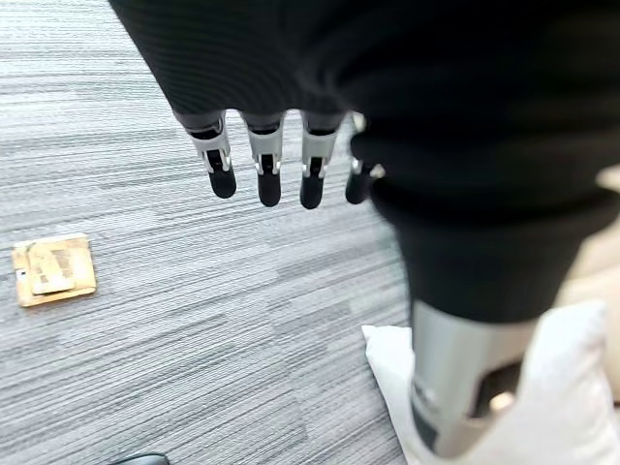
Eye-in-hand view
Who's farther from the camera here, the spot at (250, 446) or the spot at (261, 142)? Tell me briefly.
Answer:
The spot at (250, 446), by depth.
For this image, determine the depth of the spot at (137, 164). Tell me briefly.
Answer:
Maybe 0.562 m.
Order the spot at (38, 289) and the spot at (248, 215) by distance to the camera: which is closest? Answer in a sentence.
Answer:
I'd say the spot at (38, 289).
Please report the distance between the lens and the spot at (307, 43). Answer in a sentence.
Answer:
I'd say 0.047 m.
